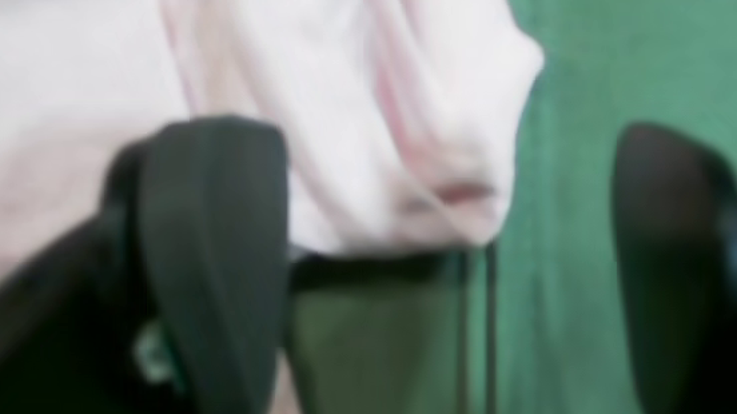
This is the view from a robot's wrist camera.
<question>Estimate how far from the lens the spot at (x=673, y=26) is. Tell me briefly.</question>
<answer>Depth: 15.0 centimetres.</answer>
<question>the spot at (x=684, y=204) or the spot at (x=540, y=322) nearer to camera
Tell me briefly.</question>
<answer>Pretty sure it's the spot at (x=684, y=204).</answer>
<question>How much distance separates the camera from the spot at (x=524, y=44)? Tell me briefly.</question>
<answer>About 15.3 centimetres.</answer>
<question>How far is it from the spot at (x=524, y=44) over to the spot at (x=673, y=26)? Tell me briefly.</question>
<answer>My estimate is 3.2 centimetres.</answer>
